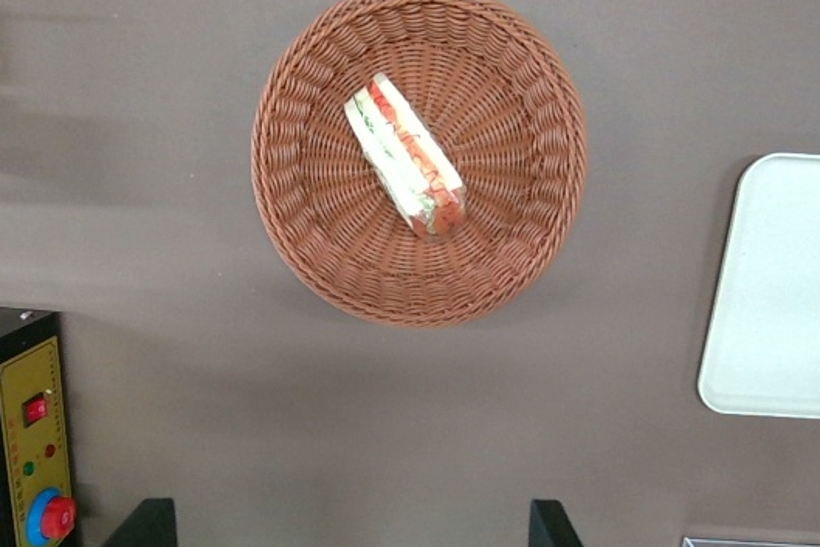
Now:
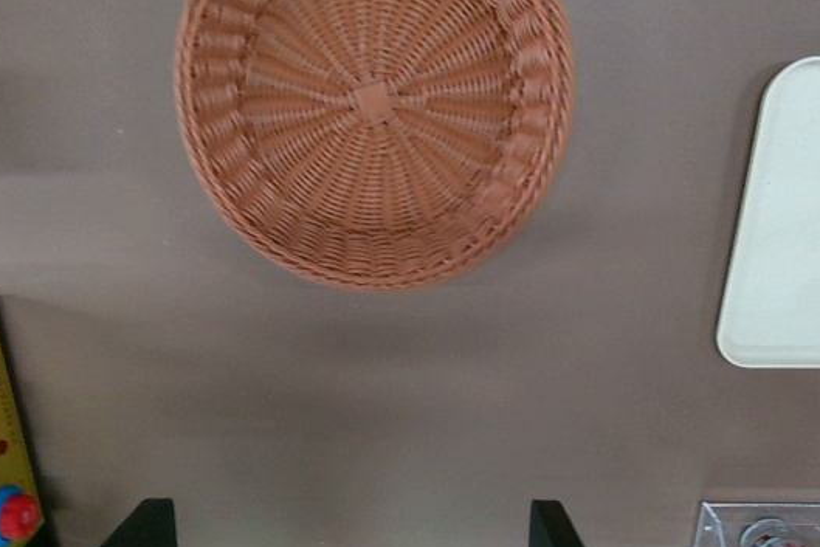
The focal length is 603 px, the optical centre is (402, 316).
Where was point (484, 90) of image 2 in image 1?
[509, 162]
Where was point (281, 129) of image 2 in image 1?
[333, 183]
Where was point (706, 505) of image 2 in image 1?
[687, 540]
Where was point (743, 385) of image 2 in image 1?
[721, 430]
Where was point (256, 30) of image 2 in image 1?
[321, 100]
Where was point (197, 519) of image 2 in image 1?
[218, 533]
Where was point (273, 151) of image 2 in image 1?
[325, 201]
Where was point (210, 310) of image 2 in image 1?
[252, 337]
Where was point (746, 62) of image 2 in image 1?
[727, 154]
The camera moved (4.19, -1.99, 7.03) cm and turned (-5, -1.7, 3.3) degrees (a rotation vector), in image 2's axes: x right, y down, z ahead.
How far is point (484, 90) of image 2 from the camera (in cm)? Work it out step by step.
Same point in image 1: (509, 162)
Lens distortion: small
Without the rotation = (509, 162) rotated by (5, 1.7, -3.3) degrees = (520, 97)
Shift in x = 520 - 484 = 36 px
Pixels from centre = 520 - 402 = 118 px
Depth = (focal length * move right - pixels from centre * move ahead) / shift = (603 * 4.19 - 118 * 7.03) / 36 = (2526.57 - 829.54) / 36 = 1697.03 / 36 = 47.1 cm
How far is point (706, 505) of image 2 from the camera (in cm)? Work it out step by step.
Same point in image 1: (687, 540)
Lens distortion: small
Without the rotation = (687, 540) rotated by (5, 1.7, -3.3) degrees = (712, 468)
Shift in y = 468 - 505 = -37 px
Pixels from centre = 468 - 316 = 152 px
Depth = (focal length * move down - pixels from centre * move ahead) / shift = (603 * (-1.99) - 152 * 7.03) / (-37) = (-1199.97 - 1068.56) / (-37) = -2268.53 / (-37) = 61.3 cm
